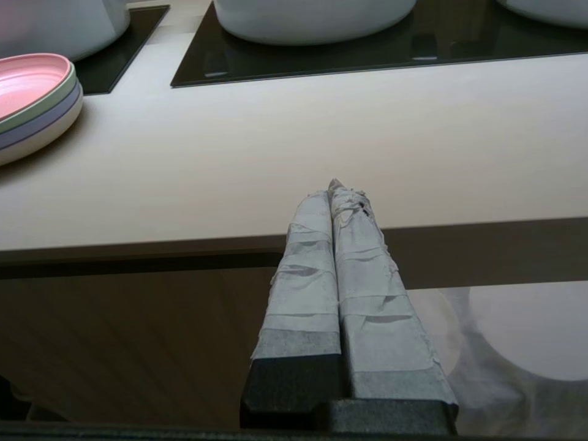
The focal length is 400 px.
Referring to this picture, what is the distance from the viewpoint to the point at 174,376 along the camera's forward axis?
1.524 feet

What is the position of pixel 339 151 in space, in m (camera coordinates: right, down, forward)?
(0.041, -0.064, 0.362)

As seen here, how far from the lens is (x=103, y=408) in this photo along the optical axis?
549 mm

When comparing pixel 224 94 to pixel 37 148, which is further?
pixel 224 94

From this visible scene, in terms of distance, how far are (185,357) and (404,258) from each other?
26.6cm

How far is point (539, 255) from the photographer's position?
0.303m

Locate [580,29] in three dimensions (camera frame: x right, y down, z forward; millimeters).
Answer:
(375, -250, 500)

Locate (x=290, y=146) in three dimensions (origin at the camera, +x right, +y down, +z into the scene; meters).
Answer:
(-0.004, -0.071, 0.375)

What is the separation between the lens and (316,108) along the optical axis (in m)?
0.424

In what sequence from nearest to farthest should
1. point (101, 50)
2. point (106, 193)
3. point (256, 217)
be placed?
point (256, 217), point (106, 193), point (101, 50)

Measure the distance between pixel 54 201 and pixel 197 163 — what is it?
0.129 metres

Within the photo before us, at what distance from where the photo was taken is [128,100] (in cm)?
47.8

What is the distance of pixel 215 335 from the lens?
38.7 centimetres

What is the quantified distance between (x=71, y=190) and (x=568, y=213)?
41.4 centimetres

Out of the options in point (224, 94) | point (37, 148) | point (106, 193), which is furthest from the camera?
point (224, 94)

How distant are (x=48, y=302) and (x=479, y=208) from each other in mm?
375

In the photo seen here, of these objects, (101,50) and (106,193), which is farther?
(101,50)

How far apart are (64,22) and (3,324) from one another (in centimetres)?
40.7

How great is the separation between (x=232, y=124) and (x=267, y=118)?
0.038 m

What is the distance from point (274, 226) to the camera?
0.299 meters

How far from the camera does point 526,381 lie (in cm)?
59.8

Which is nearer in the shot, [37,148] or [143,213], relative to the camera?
[143,213]

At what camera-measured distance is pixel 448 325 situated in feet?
2.207
